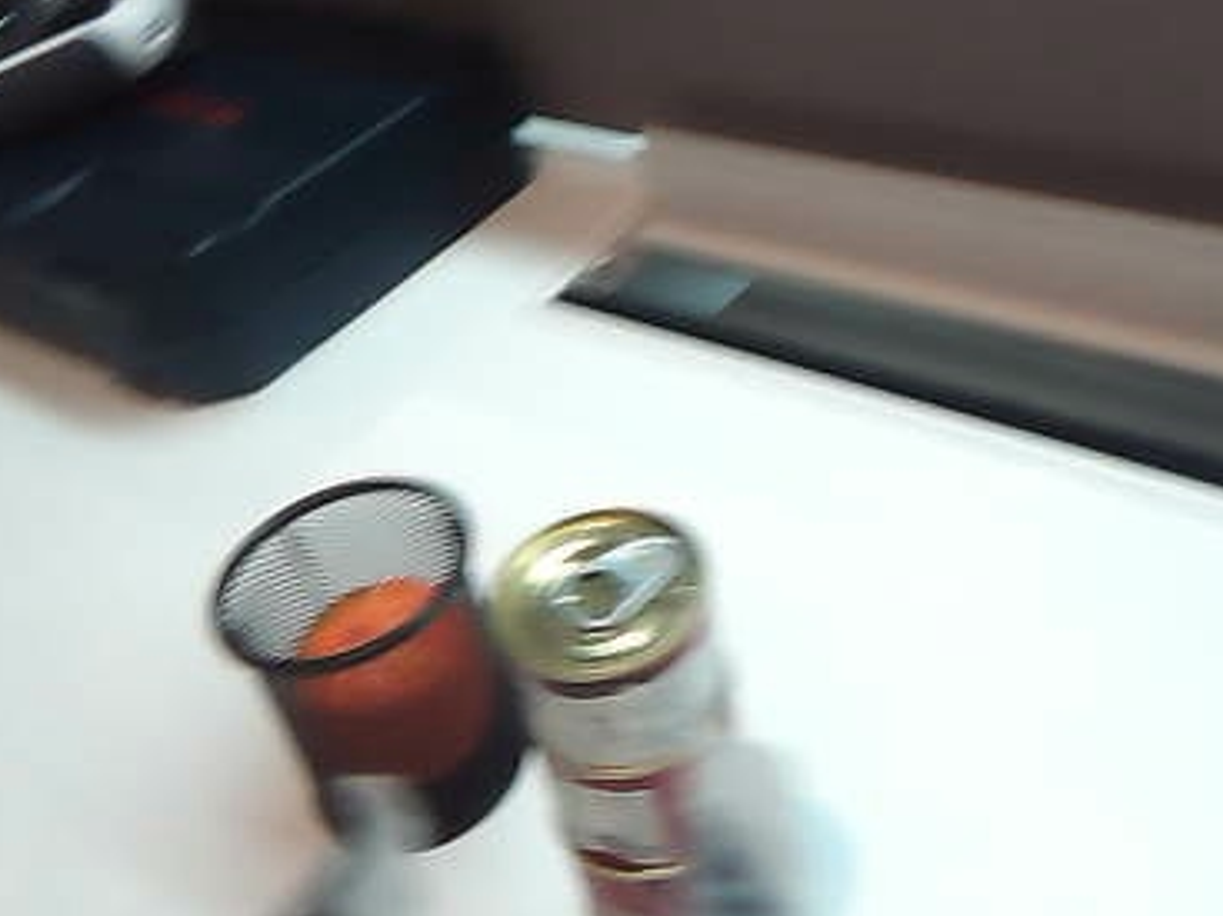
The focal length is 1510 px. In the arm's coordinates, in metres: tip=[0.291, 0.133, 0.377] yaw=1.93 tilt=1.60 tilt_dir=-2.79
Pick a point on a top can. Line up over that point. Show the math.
Top can: at (598, 601)
Going straight down, the gripper lands: below the image
Gap right in the image: about -0.048 m
Gap up in the image: about 0.213 m
Image right, in the arm's axes = (cos(yaw), sin(yaw)) = (cos(1.93), sin(1.93)) = (-0.352, 0.936)
Image up, in the arm's axes = (-sin(yaw), cos(yaw)) = (-0.936, -0.352)
Move = gap right * image right + gap up * image up = -0.048 * (-0.352, 0.936) + 0.213 * (-0.936, -0.352) = (-0.182, -0.120) m
New position = tip + move = (0.291, 0.133) + (-0.182, -0.120) = (0.109, 0.013) m
Distance to move = sqrt((-0.182)^2 + (-0.120)^2) = 0.218 m
Lined up before moving (within 0.02 m)? 0.218 >= 0.02, so no
